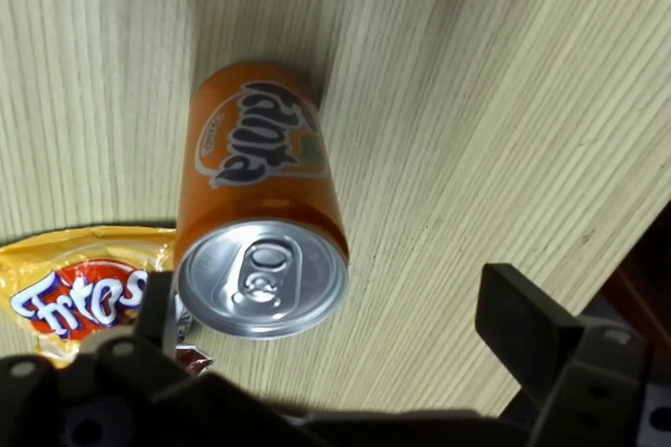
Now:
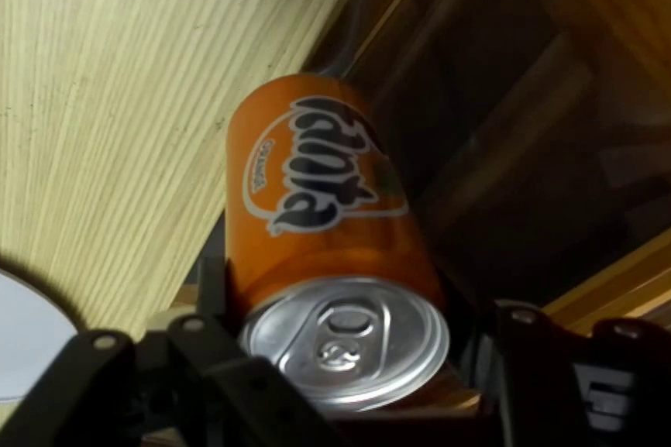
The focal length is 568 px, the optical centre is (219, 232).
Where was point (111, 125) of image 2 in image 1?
[459, 261]
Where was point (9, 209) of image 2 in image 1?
[327, 361]
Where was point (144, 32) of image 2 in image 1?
[518, 163]
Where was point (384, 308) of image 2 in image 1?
moved
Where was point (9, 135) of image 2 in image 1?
[343, 290]
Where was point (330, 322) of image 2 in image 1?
moved
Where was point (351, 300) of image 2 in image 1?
moved
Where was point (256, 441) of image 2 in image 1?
on the gripper
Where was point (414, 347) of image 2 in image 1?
moved
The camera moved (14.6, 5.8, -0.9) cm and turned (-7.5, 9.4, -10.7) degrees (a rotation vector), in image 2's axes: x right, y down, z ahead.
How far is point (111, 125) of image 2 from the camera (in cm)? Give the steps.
Match in image 1: (459, 261)
Lens distortion: small
Corrected for the turn = (459, 261) rotated by (7.5, -9.4, 10.7) degrees = (353, 221)
Disparity in x = 353 − 111 = 242 px
Pixels from centre = 353 − 219 = 134 px
Depth = (focal length × move right − pixels from centre × move ahead) / disparity = (568 × 14.6 − 134 × (-0.9)) / 242 = (8292.8 − (-120.6)) / 242 = 8413.4 / 242 = 34.8 cm
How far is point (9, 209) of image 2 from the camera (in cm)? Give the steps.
Match in image 1: (327, 361)
Lens distortion: small
Corrected for the turn = (327, 361) rotated by (7.5, -9.4, 10.7) degrees = (214, 292)
Disparity in x = 214 − 9 = 205 px
Pixels from centre = 214 − 219 = -5 px
Depth = (focal length × move right − pixels from centre × move ahead) / disparity = (568 × 14.6 − (-5) × (-0.9)) / 205 = (8292.8 − 4.5) / 205 = 8288.3 / 205 = 40.4 cm
